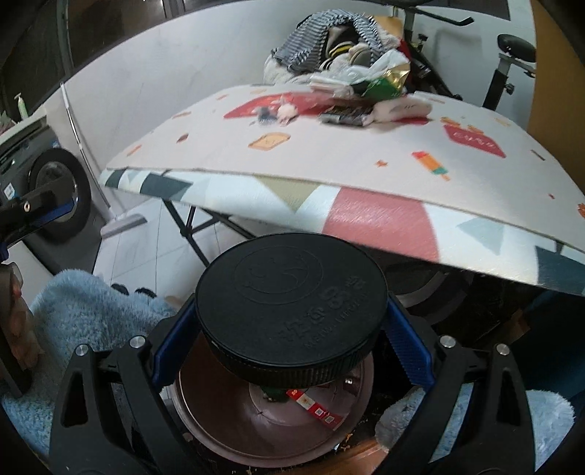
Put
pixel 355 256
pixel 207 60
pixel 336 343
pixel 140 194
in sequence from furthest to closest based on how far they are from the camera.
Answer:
pixel 207 60 > pixel 140 194 > pixel 355 256 > pixel 336 343

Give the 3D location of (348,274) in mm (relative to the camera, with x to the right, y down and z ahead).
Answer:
(26, 19, 104)

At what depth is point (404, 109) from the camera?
0.256 meters

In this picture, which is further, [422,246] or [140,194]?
[140,194]

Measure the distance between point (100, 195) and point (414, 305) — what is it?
5.145 feet

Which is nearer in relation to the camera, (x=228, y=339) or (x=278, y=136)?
(x=228, y=339)

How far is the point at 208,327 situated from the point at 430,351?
8.6cm

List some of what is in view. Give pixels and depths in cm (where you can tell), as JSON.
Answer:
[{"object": "open bin", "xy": [270, 427]}, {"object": "fluffy blue fabric", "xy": [91, 303]}, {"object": "round black lid", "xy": [290, 310], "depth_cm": 8.8}]

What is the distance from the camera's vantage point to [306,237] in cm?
13.1

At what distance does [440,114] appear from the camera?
292 mm

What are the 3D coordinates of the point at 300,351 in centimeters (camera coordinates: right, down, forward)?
(0.3, 4.2, 7.3)

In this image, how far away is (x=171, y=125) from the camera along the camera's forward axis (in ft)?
1.476

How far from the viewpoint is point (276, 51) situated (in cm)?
81.2

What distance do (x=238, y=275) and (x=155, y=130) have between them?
22.19 inches

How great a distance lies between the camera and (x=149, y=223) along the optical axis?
1.029m

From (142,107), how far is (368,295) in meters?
1.327

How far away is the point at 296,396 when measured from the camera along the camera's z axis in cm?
35.1

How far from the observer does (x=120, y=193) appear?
1076 millimetres
